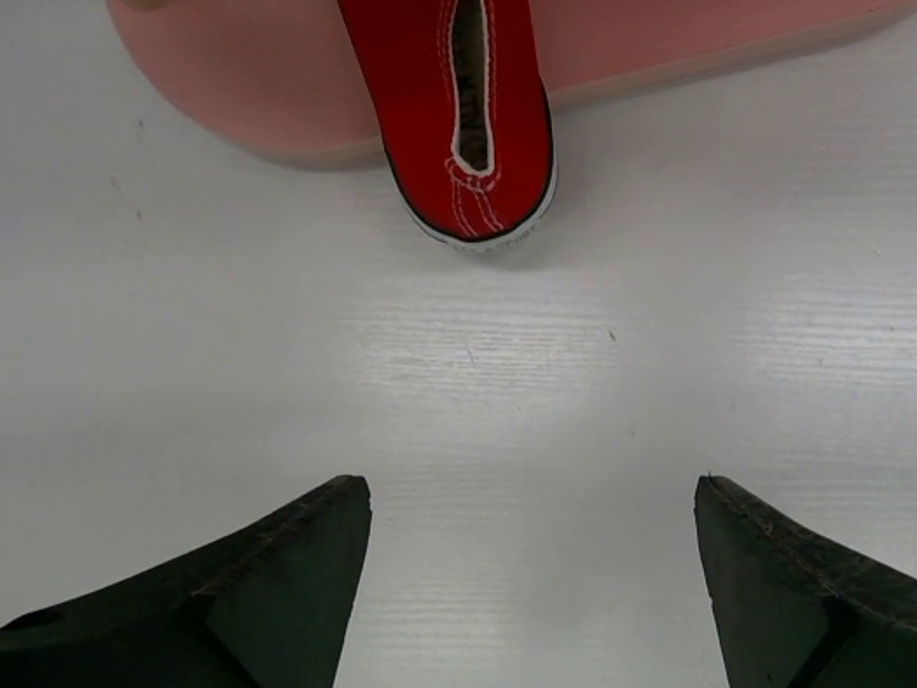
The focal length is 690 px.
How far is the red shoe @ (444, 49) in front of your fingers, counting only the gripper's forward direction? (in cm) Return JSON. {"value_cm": 15.6}
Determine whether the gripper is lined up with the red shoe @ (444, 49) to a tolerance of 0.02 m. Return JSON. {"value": false}
